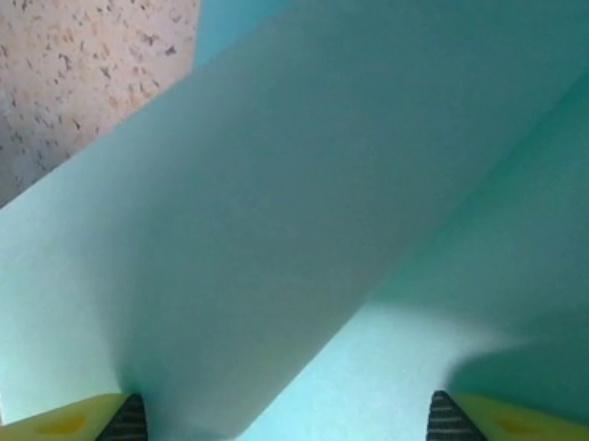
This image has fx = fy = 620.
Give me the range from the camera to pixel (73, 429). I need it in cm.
7.7 cm.
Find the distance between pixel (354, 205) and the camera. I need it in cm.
7.9 cm.
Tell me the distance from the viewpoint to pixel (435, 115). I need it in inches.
2.8 in.
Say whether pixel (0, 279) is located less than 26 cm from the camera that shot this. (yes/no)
Yes.
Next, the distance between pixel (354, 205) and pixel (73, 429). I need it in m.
0.045 m.
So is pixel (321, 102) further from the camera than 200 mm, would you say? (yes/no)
No.
